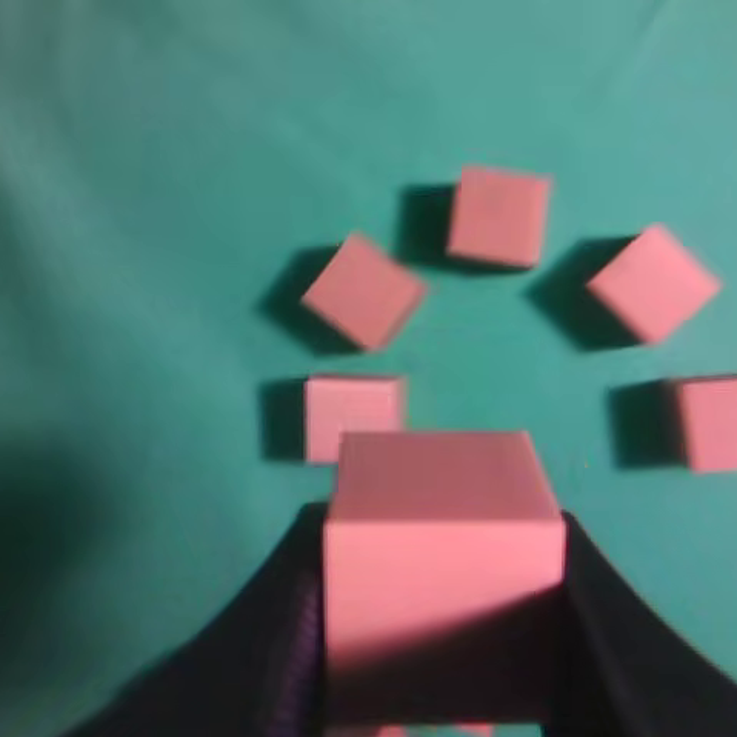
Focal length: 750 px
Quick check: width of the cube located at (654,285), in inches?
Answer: Around 1.2 inches.
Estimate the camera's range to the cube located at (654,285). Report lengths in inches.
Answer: Around 9.8 inches.
